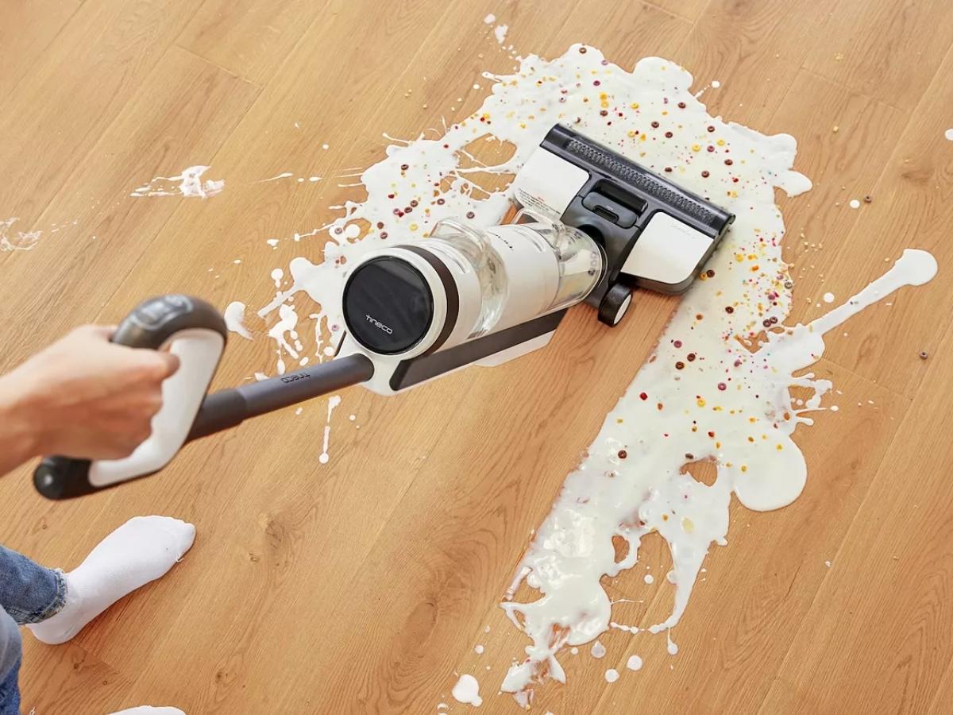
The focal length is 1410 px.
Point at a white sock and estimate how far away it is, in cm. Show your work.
Pixel: (116, 572)
Edges: (36, 637), (179, 520)
Apparent size = sqrt((179 - 36)^2 + (637 - 520)^2) = 185 px
Real size: about 24.4 cm
Depth = focal length * real size / apparent size = 1410 * 24.4 / 185 = 186.0 cm
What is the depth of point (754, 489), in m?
1.84
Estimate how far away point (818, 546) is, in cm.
181.6
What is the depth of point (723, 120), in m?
1.98
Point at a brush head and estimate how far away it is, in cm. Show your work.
Pixel: (623, 213)
Edges: (533, 156), (702, 264)
Apparent size = sqrt((702 - 533)^2 + (264 - 156)^2) = 201 px
Real size: about 26.7 cm
Depth = focal length * real size / apparent size = 1410 * 26.7 / 201 = 187.3 cm
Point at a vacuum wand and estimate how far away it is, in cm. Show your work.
Pixel: (190, 395)
Edges: (33, 475), (362, 354)
Apparent size = sqrt((362 - 33)^2 + (475 - 354)^2) = 351 px
Real size: about 31.4 cm
Depth = focal length * real size / apparent size = 1410 * 31.4 / 351 = 126.1 cm
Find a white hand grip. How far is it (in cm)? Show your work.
Pixel: (171, 410)
Edges: (103, 486), (215, 332)
Apparent size = sqrt((215 - 103)^2 + (486 - 332)^2) = 190 px
Real size: about 17.2 cm
Depth = focal length * real size / apparent size = 1410 * 17.2 / 190 = 127.6 cm
